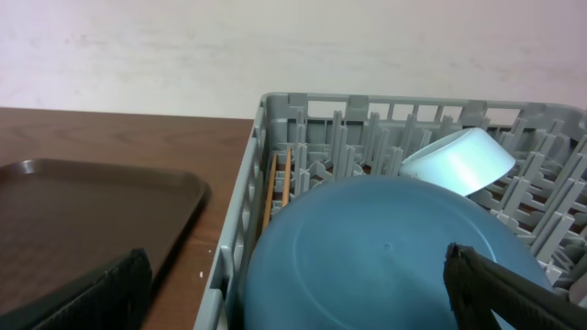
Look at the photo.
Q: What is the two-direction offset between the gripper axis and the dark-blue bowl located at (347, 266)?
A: 3.1cm to the right, then 4.9cm down
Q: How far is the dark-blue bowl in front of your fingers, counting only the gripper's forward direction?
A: 5.5cm
